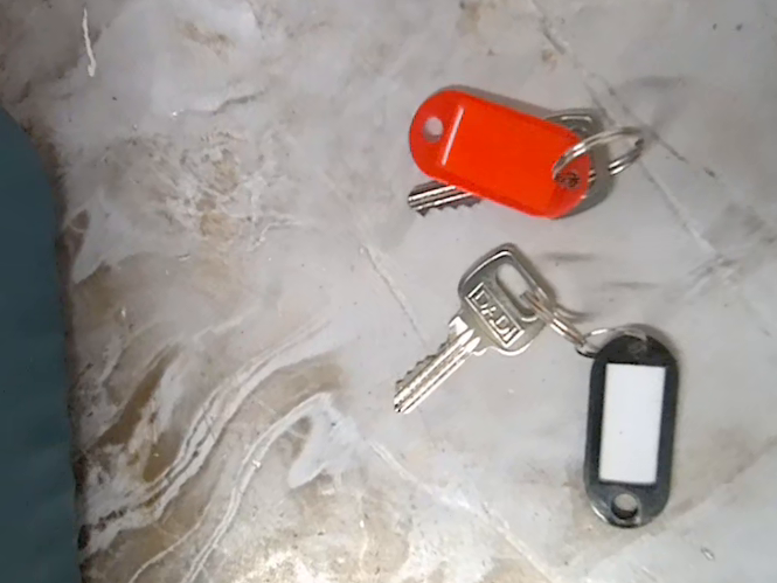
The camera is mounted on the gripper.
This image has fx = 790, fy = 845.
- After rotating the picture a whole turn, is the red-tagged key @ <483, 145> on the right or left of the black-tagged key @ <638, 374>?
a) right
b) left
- b
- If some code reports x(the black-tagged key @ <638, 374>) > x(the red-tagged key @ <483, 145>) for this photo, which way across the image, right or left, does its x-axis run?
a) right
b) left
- a
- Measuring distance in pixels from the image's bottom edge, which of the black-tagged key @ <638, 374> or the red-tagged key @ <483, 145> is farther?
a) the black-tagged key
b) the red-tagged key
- b
